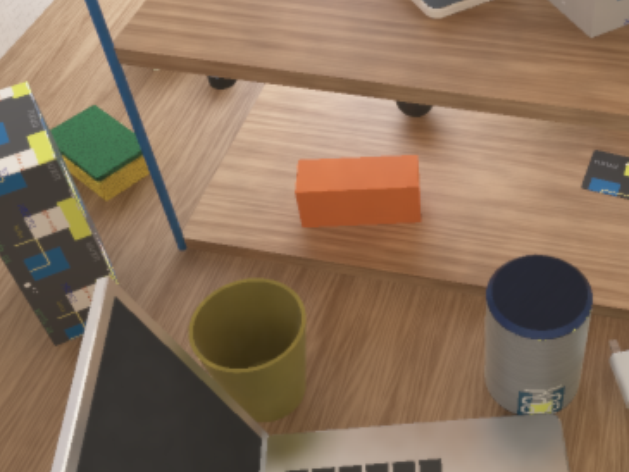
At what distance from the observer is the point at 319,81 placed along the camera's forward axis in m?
0.621

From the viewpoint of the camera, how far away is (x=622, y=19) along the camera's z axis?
60.9 centimetres

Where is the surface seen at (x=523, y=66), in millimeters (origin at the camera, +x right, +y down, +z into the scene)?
(142, -116, 598)

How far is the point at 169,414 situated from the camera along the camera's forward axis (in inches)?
21.83

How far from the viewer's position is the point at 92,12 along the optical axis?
638 mm

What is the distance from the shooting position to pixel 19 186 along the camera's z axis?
0.650 m

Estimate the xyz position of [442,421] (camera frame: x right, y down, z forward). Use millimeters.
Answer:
(94, 137, 657)

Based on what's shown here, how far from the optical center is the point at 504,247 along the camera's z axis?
75.5 cm

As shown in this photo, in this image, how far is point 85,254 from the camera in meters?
0.713

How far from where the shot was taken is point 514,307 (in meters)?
0.594

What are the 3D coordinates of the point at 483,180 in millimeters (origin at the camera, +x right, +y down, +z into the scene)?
(155, -52, 811)

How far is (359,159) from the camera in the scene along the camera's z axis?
2.576 feet
